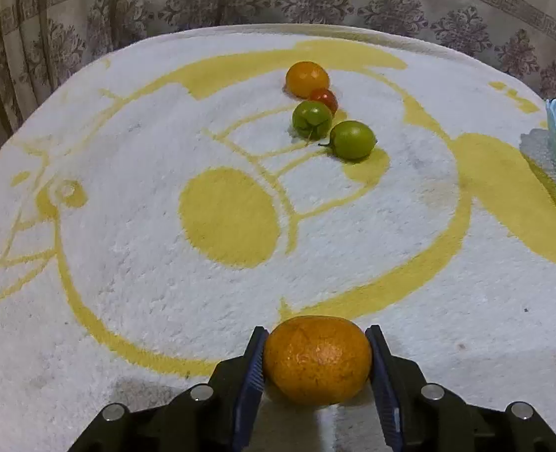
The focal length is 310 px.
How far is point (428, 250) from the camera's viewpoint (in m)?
0.158

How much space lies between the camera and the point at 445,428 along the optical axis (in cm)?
5.3

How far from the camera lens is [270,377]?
10.2 centimetres

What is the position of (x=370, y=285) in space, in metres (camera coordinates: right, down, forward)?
(0.045, 0.029, 0.143)

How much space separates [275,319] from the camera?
13.2cm

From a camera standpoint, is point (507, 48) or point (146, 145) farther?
point (507, 48)

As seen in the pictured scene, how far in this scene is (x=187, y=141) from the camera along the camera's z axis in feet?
0.689

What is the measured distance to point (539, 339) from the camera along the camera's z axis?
0.386ft

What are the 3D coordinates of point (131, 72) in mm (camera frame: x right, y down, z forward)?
(-180, -186, 304)

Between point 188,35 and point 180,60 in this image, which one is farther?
point 188,35

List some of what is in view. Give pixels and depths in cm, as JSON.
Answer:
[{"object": "white-and-yellow towel", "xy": [122, 237], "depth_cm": 15.6}, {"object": "large orange", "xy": [318, 359], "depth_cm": 9.2}]

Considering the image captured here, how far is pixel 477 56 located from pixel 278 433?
2.394ft

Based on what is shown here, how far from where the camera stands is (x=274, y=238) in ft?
0.526

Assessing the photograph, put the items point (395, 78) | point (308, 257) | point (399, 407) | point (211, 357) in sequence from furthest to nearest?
point (395, 78), point (308, 257), point (211, 357), point (399, 407)

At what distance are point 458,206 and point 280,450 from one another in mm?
182

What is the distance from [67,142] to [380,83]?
31.6 cm

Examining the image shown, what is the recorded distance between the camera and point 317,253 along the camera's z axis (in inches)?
6.10

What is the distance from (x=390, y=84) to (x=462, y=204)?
18.2 cm
